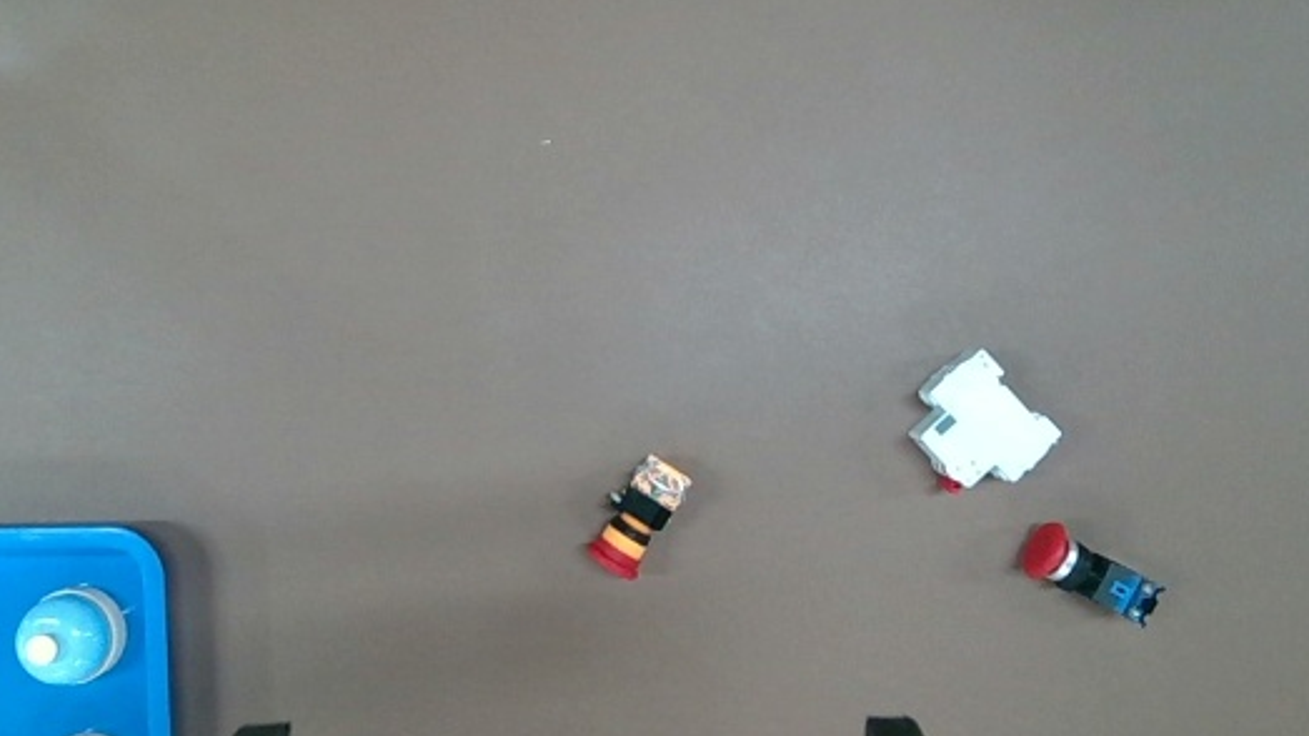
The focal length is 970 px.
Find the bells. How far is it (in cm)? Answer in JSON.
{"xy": [68, 639], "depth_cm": 61.9}
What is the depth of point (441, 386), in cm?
64.6
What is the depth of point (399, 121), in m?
0.65
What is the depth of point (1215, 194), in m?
0.62
